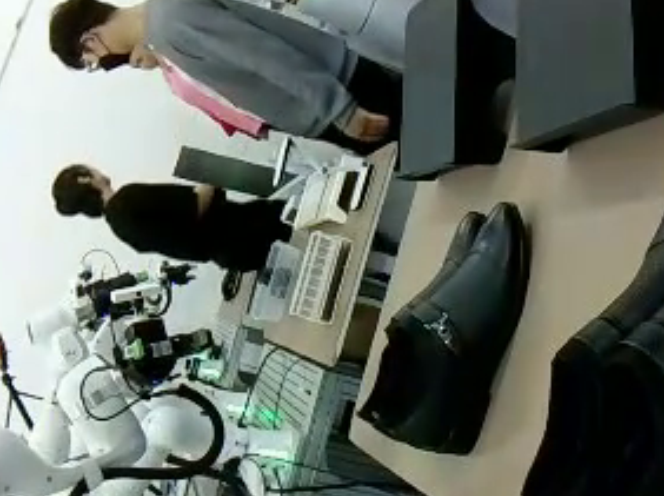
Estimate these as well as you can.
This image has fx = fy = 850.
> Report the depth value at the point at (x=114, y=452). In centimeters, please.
125.4 cm.
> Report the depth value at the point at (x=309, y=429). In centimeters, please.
212.6 cm.
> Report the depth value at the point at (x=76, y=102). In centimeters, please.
501.8 cm.
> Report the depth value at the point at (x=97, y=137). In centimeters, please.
502.2 cm.
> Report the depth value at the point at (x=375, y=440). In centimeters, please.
114.1 cm.
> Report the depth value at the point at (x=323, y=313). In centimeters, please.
236.6 cm.
